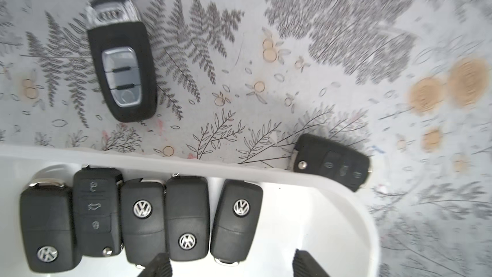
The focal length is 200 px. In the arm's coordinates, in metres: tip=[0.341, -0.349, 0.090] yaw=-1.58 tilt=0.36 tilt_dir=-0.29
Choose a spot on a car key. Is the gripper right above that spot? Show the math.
Car key: pixel (236, 220)
Going straight down, the gripper lands at: (221, 211)
Gap right in the image ≈ 0.011 m
Gap up in the image ≈ -0.008 m
Image right, in the arm's axes = (cos(yaw), sin(yaw)) = (cos(-1.58), sin(-1.58)) = (-0.009, -1.000)
Image up, in the arm's axes = (-sin(yaw), cos(yaw)) = (1.000, -0.009)
Move = gap right × image right + gap up × image up = 0.011 × (-0.009, -1.000) + (-0.008) × (1.000, -0.009) = (-0.008, -0.011) m
New position = tip + move = (0.341, -0.349) + (-0.008, -0.011) = (0.333, -0.360) m
Length of the move = √((-0.008)² + (-0.011)²) = 0.014 m
Lined up (within 0.02 m)? 0.014 < 0.02, so yes
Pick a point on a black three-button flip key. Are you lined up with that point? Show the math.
Black three-button flip key: pixel (330, 162)
Going straight down, the gripper lands at: (221, 211)
Gap right in the image ≈ 0.085 m
Gap up in the image ≈ 0.034 m
Image right, in the arm's axes = (cos(yaw), sin(yaw)) = (cos(-1.58), sin(-1.58)) = (-0.009, -1.000)
Image up, in the arm's axes = (-sin(yaw), cos(yaw)) = (1.000, -0.009)
Move = gap right × image right + gap up × image up = 0.085 × (-0.009, -1.000) + 0.034 × (1.000, -0.009) = (0.033, -0.085) m
New position = tip + move = (0.341, -0.349) + (0.033, -0.085) = (0.374, -0.434) m
Length of the move = √(0.033² + (-0.085)²) = 0.091 m
Lined up (within 0.02 m)? 0.091 ≥ 0.02, so no
